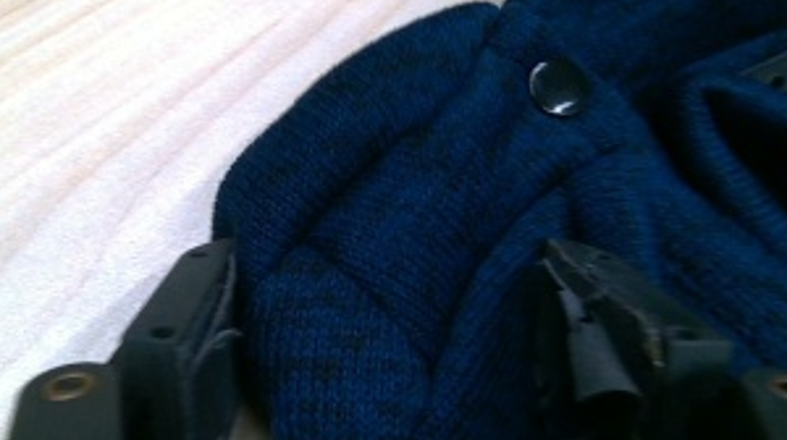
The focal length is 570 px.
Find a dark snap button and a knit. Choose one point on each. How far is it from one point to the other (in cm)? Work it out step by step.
Dark snap button: pixel (554, 85), depth ≈ 10.4 cm
Knit: pixel (418, 265), depth ≈ 9.1 cm
Gap across the image ≈ 4.2 cm
Depth gap = 10.4 − 9.1 = 1.3 cm
Distance = √(gap across the image² + depth gap²) = √(4.2² + 1.3²) = 4.4 cm
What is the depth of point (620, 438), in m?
0.07
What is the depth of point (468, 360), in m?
0.09
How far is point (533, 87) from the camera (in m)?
0.10
